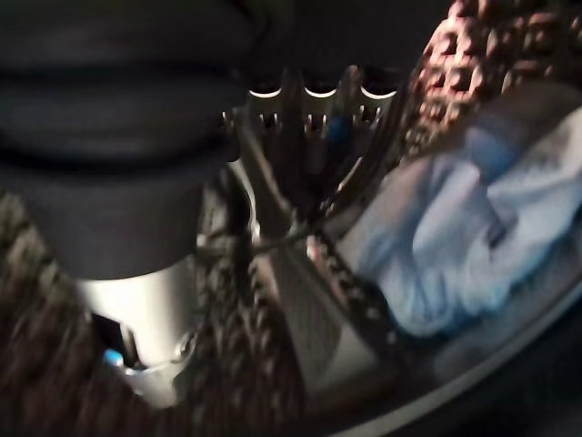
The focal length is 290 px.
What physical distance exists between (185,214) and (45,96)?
36 millimetres

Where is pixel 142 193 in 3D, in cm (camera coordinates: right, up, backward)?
(-2.9, 0.8, -6.3)

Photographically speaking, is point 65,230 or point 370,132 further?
point 370,132

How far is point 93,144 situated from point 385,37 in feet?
0.23

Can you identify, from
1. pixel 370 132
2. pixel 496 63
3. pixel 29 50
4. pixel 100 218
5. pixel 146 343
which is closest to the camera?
pixel 29 50

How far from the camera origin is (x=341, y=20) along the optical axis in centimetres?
6.5

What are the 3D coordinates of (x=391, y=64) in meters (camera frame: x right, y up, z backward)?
(0.032, 0.047, -0.080)

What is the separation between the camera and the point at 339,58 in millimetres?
76

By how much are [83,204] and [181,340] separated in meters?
0.06

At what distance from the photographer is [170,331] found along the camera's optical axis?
95 mm

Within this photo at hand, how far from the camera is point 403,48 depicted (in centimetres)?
7.6

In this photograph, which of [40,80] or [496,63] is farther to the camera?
[496,63]

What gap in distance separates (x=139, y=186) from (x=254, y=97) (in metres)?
0.08

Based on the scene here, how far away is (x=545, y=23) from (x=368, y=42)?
0.31 metres

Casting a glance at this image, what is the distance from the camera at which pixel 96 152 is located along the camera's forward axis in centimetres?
5.6

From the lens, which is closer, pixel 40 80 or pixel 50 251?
pixel 40 80

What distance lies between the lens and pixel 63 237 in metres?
0.07

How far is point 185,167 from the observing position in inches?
2.53

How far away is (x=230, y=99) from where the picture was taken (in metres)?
0.06

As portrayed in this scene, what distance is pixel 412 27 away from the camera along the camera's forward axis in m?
0.07

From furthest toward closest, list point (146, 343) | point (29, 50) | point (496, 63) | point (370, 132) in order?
point (496, 63)
point (370, 132)
point (146, 343)
point (29, 50)

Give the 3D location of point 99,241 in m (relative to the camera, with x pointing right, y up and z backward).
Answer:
(-0.044, -0.002, -0.071)

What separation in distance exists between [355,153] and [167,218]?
12.4 centimetres
